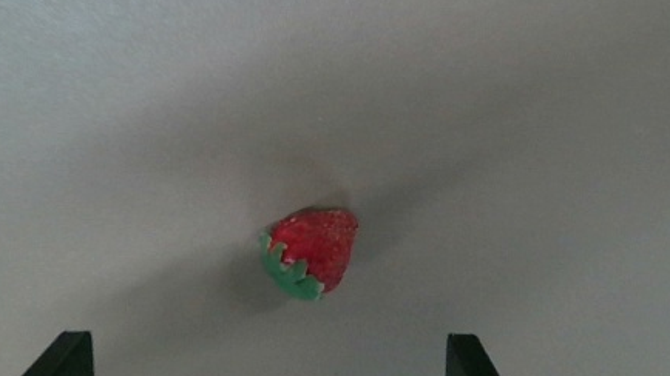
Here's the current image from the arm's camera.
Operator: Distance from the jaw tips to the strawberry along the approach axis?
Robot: 3.8 cm
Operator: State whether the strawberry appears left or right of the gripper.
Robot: right
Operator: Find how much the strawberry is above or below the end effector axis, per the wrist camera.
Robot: up: 1.7 cm
